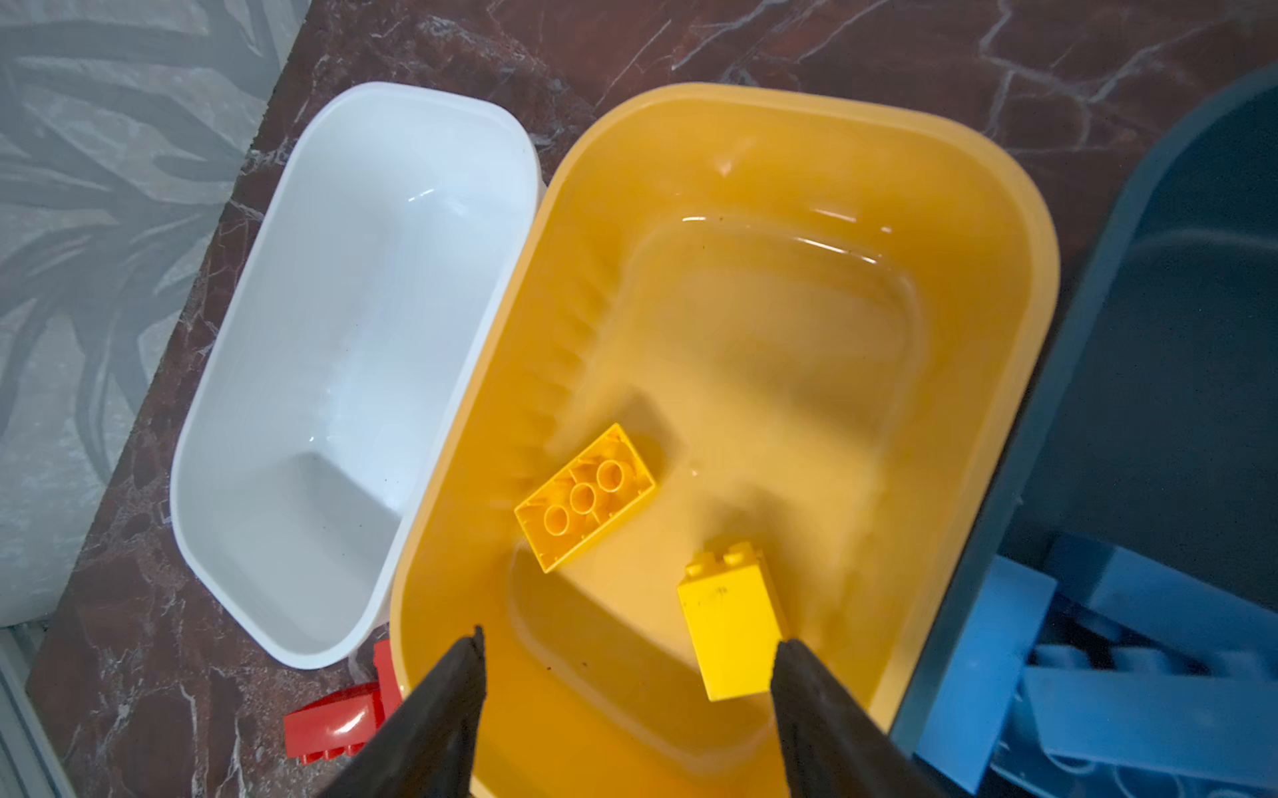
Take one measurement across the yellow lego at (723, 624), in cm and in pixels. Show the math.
Real span ≈ 3.3 cm
Edges: (691, 634), (780, 608)
Span in pixels = √((780 − 691)² + (634 − 608)²) = 93 px
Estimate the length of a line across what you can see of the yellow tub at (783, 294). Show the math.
Real span ≈ 16.3 cm
Edges: (478, 364), (958, 553)
Span in pixels = √((958 − 478)² + (553 − 364)²) = 516 px
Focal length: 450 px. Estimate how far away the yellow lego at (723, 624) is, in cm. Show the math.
Depth = focal length × real span / span in pixels = 450 × 3.3 / 93 = 16.0 cm
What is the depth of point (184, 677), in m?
0.313
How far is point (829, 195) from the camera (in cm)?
17.2
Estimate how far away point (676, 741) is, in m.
0.191
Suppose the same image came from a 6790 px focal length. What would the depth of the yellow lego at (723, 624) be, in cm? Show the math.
Depth = focal length × real span / span in pixels = 6790 × 3.3 / 93 = 240.9 cm
